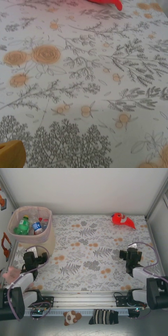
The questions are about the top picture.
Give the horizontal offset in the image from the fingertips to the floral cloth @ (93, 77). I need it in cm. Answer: left: 1.1cm
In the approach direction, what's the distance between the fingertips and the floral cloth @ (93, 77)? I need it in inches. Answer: 5.2in
